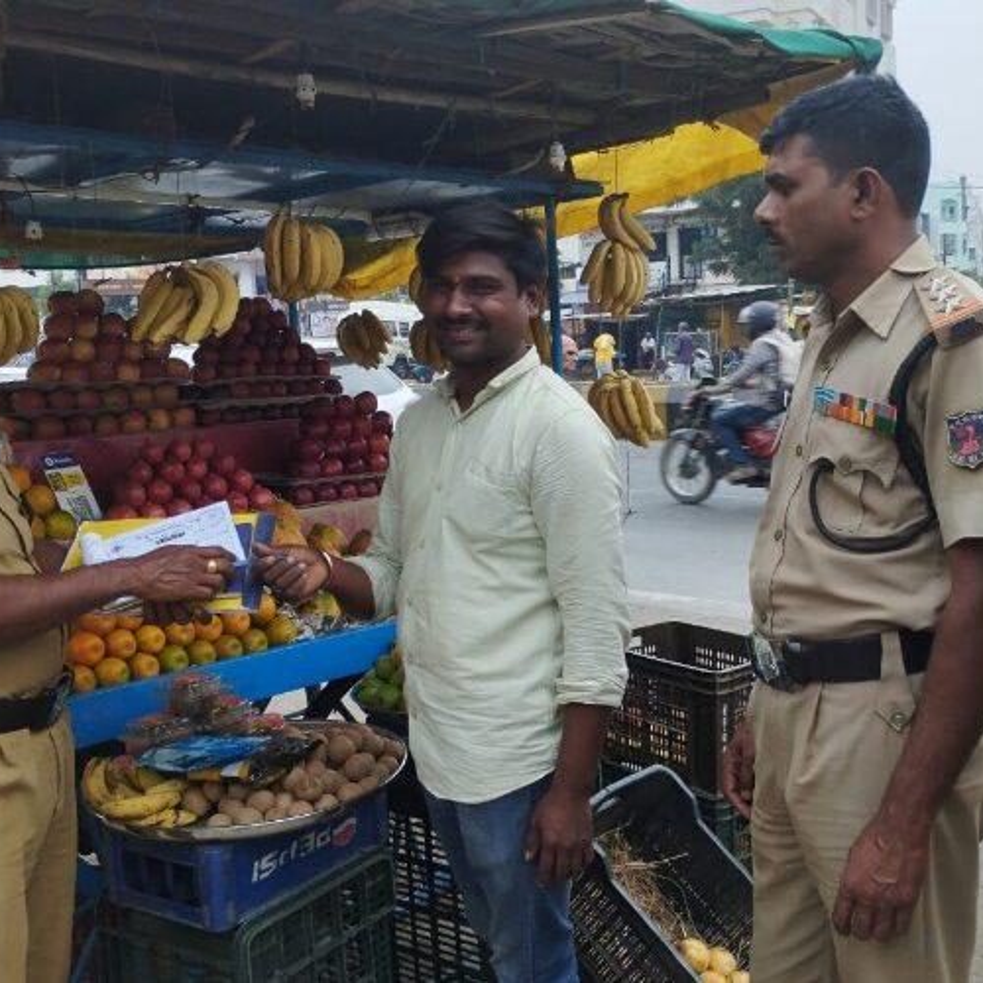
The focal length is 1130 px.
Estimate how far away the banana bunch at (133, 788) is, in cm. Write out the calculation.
Opposite edges: (81, 784), (199, 816)
Real size: about 29.6 cm
Size in pixels = sqrt((199 - 81)^2 + (816 - 784)^2) = 122 px
Distance = focal length * real size / size in pixels = 1130 * 29.6 / 122 = 274.2 cm
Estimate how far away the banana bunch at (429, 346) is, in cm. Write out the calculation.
Opposite edges: (416, 321), (439, 372)
Real size: about 24.7 cm
Size in pixels = sqrt((439 - 416)^2 + (372 - 321)^2) = 56 px
Distance = focal length * real size / size in pixels = 1130 * 24.7 / 56 = 498.4 cm
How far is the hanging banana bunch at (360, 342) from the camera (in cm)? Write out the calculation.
Opposite edges: (366, 309), (366, 367)
Real size: about 29.2 cm
Size in pixels = 367 - 309 = 58 px
Distance = focal length * real size / size in pixels = 1130 * 29.2 / 58 = 568.9 cm
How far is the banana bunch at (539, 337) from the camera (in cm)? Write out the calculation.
Opposite edges: (537, 314), (547, 366)
Real size: about 22.9 cm
Size in pixels = sqrt((547 - 537)^2 + (366 - 314)^2) = 53 px
Distance = focal length * real size / size in pixels = 1130 * 22.9 / 53 = 488.2 cm
